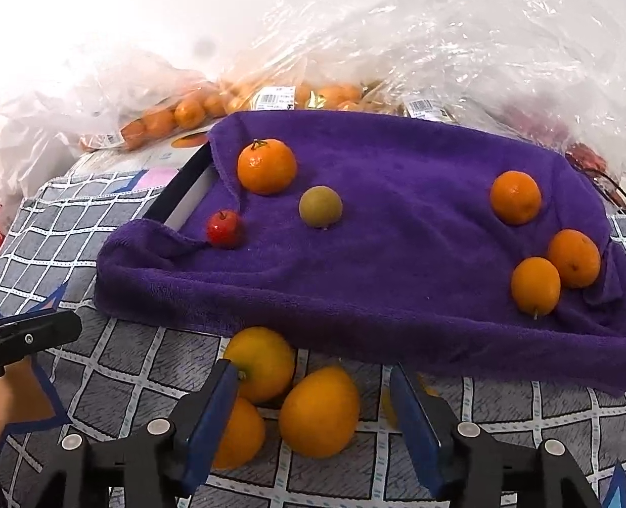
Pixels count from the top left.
The purple towel at (409, 268) appears at a camera distance of 17.5 cm.
Looking through the camera, pixel (309, 406) is about 10.8 cm away.
Of pixel (300, 491) and pixel (434, 425), the lower depth value goes to pixel (434, 425).
The estimated depth of pixel (296, 359) from the camera is 14.6 cm.
From the viewpoint of this photo, pixel (439, 48) is 24.2 cm away.
The straight-line distance between the purple towel at (409, 268) and pixel (300, 491) is 13.2 cm.
